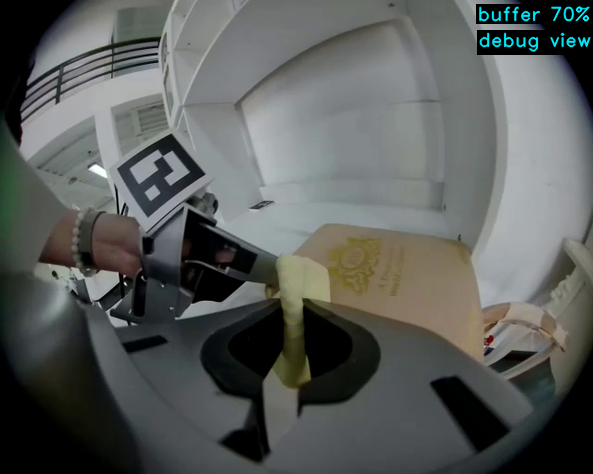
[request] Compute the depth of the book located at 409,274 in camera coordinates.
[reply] roughly 0.117 meters
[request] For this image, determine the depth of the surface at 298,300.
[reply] roughly 0.091 meters
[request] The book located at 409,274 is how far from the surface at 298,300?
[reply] roughly 0.116 meters
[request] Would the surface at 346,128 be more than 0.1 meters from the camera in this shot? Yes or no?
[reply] yes
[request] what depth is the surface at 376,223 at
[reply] roughly 0.275 meters
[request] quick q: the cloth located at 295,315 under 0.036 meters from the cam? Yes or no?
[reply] no
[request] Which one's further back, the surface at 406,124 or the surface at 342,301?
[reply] the surface at 406,124
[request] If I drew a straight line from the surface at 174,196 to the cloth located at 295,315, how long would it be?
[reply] roughly 0.113 meters
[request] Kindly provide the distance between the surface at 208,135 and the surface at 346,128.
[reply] roughly 0.503 meters
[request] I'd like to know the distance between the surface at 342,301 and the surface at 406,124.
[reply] roughly 0.412 meters
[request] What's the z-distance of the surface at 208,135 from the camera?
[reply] roughly 0.428 meters
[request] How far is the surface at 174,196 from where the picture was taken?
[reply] roughly 0.072 meters
